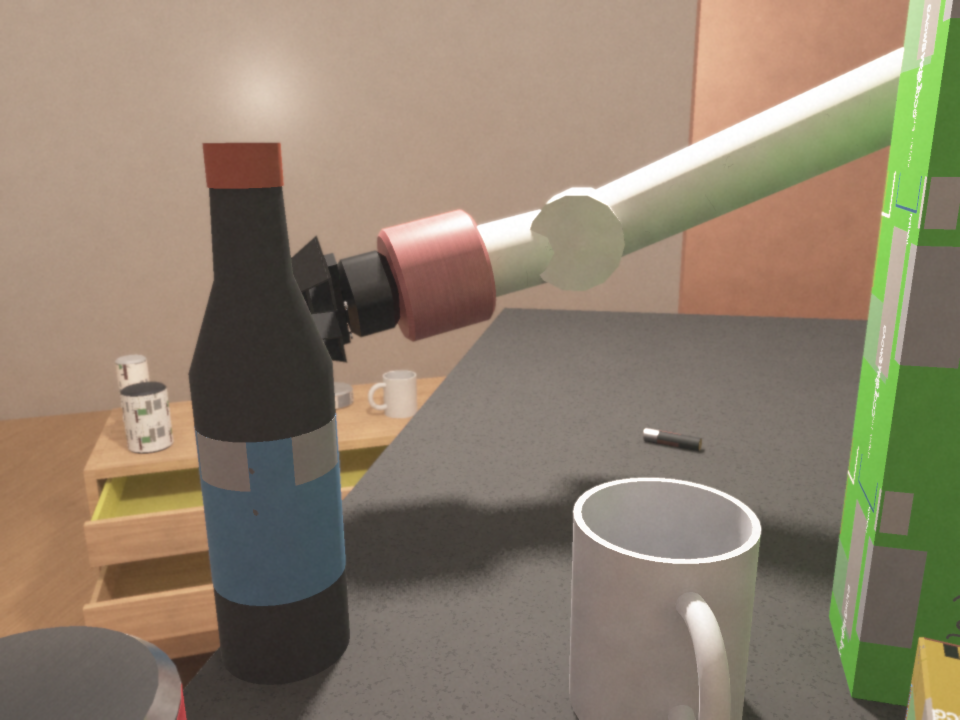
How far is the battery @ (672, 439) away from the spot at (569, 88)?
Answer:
111.0in
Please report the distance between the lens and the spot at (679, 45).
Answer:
127.5in
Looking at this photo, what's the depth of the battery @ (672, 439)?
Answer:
23.5in
